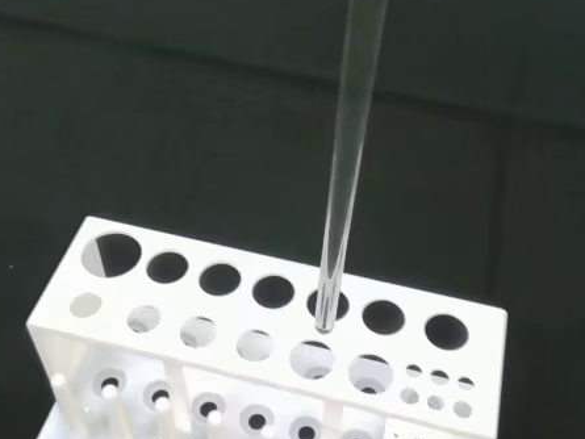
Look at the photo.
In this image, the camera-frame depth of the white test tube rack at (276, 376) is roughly 15.1 in.
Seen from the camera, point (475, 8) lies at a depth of 28.6 in.
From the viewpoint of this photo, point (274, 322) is 15.8 in away.
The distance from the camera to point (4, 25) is 27.1 in.
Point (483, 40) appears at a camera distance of 27.5 in.
